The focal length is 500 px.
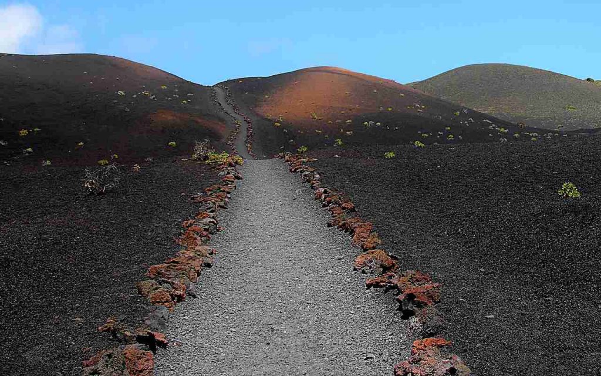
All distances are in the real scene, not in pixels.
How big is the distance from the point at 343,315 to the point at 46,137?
30014 mm

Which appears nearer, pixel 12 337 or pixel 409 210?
pixel 12 337

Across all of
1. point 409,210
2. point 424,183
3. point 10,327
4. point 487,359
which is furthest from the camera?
point 424,183

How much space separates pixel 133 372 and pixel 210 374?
136 centimetres

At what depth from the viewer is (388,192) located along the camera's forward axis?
19703mm

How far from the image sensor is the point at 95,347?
9.39m

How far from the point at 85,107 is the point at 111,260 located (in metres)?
32.8

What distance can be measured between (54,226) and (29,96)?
32.7 m

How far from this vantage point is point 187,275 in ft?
42.3

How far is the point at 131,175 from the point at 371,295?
15.6 m

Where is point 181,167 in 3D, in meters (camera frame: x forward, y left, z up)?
(25.48, 6.05, 1.03)

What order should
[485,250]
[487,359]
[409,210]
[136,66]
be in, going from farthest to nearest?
[136,66] > [409,210] > [485,250] > [487,359]

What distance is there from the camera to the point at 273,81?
221 ft

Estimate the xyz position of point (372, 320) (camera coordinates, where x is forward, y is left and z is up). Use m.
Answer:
(10.80, -1.55, -2.86)

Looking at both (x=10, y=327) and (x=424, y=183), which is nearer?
(x=10, y=327)

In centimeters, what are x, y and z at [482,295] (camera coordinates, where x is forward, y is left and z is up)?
(1108, -402, -238)

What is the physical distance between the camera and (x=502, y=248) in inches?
536

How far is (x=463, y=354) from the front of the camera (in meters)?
8.81

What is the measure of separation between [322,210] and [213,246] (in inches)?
191

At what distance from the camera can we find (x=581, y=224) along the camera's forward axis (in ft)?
48.1

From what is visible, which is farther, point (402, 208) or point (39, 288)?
point (402, 208)

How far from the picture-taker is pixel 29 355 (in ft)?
30.2

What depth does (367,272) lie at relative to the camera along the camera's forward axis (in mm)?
13102
